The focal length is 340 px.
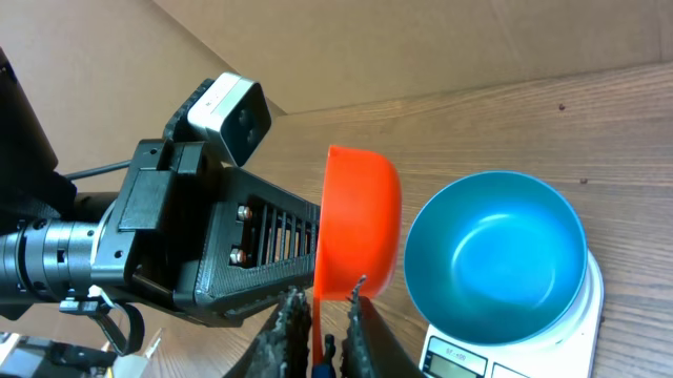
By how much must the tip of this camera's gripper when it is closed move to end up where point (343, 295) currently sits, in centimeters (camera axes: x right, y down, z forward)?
(0.4, 0.5, 2.9)

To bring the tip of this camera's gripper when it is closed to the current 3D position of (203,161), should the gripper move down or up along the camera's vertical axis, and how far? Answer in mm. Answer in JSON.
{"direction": "up", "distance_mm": 46}

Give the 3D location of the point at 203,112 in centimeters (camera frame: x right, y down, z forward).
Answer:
(-7.0, -4.0, 18.4)

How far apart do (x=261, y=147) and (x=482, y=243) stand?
0.759 m

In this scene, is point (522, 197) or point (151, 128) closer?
point (522, 197)

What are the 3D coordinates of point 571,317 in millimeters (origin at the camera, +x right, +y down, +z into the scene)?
(210, 115, 298)

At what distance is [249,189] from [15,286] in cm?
11.2

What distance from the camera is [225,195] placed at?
160mm

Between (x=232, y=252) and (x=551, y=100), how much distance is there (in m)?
0.474

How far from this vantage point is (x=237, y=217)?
0.508 feet

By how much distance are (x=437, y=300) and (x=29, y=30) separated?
35.06 inches

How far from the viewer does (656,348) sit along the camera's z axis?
0.929ft

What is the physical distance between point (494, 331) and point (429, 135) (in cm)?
33.7

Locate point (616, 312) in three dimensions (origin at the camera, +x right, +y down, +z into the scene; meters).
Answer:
(0.259, 0.115, 0.309)

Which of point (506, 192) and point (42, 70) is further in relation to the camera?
point (42, 70)

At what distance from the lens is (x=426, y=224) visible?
0.386m

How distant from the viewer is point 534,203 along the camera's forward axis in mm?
337

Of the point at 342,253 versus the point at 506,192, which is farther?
the point at 506,192

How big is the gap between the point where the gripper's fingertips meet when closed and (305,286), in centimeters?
6.4

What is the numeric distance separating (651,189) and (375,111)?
0.464m

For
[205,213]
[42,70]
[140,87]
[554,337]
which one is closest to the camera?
[205,213]

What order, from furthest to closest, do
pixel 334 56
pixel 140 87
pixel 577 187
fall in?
pixel 140 87
pixel 334 56
pixel 577 187

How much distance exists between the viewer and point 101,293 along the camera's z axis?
15.1 cm

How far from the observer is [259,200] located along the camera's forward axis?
16.5 cm

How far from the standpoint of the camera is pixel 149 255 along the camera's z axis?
0.128 meters

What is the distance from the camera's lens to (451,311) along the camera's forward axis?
35.1 centimetres

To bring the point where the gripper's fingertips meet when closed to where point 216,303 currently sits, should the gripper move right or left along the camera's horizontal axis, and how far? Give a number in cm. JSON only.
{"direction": "left", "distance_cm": 4.8}
